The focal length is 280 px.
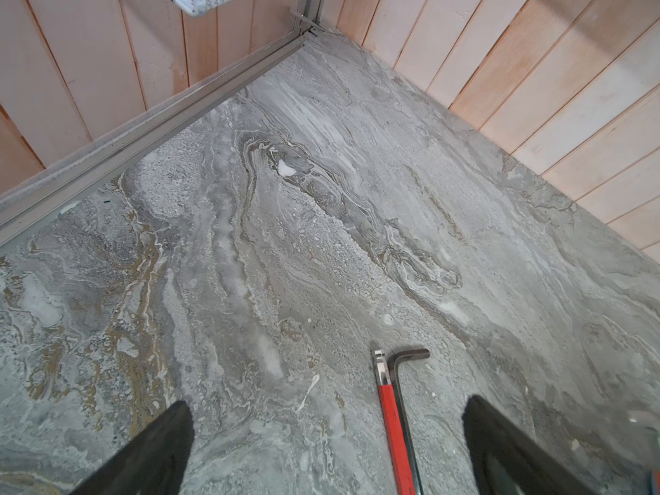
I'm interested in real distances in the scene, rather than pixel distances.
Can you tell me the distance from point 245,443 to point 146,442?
0.450 feet

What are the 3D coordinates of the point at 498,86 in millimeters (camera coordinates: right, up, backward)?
(273, 244, -458)

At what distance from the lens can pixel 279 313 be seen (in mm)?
233

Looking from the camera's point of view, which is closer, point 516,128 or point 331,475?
point 331,475

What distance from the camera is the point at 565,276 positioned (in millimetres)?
379

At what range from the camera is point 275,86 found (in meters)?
0.359

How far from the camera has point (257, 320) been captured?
8.84 inches

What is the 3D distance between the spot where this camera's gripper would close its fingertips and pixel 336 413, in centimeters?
13.8

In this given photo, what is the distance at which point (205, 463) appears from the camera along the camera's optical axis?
6.88 inches

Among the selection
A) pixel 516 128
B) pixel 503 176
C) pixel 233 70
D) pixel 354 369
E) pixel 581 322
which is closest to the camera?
pixel 354 369

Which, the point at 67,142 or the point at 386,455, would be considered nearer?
the point at 386,455

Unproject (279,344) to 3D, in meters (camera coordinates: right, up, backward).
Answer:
(-0.041, -0.074, -0.222)

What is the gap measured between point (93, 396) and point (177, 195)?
0.154 m

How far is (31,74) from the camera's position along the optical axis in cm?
22.2

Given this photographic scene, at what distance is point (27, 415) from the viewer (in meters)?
0.159

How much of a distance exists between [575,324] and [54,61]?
0.592 m

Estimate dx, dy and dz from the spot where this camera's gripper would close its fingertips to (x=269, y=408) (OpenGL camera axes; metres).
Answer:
(-0.043, -0.057, -0.107)

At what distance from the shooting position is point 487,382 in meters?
0.267

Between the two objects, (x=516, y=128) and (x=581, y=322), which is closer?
(x=581, y=322)

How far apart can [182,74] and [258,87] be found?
0.321 ft

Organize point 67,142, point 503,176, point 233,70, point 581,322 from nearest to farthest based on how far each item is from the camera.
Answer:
point 67,142 < point 581,322 < point 233,70 < point 503,176

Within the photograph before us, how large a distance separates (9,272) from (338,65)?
433 mm

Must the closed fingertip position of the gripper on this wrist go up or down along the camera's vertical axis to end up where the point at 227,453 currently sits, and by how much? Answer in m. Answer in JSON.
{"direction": "down", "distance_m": 0.075}

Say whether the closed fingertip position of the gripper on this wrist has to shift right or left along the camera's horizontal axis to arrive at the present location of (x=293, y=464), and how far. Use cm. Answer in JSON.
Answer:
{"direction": "left", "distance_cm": 2.4}

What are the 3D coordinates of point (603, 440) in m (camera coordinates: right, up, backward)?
(0.281, -0.185, -0.282)

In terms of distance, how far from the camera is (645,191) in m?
0.458

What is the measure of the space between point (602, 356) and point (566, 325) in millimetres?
54
